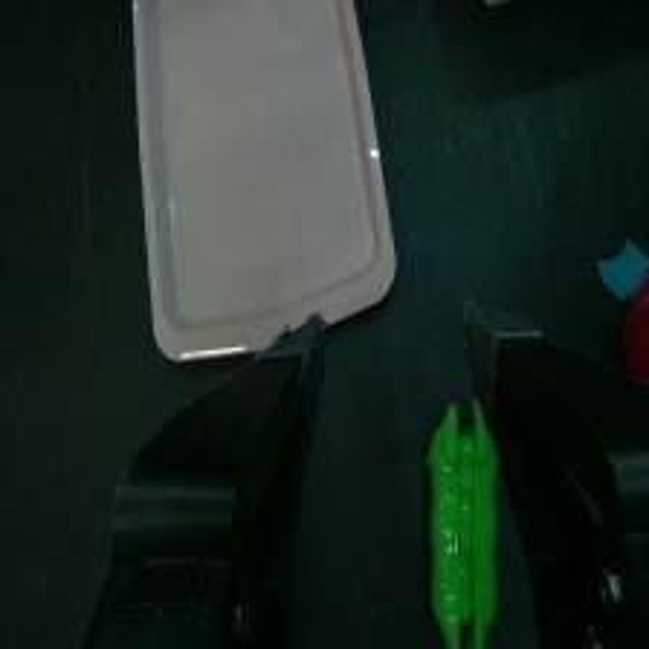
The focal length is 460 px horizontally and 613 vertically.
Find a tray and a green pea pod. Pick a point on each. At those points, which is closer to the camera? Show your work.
Tray: pixel (262, 126), depth ~ 31.4 cm
Green pea pod: pixel (459, 511), depth ~ 22.7 cm
Compare the depths: 22.7 < 31.4
Closer to the camera: green pea pod
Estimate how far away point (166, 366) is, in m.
0.29
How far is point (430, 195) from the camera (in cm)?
28.9
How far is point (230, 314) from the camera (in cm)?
28.8
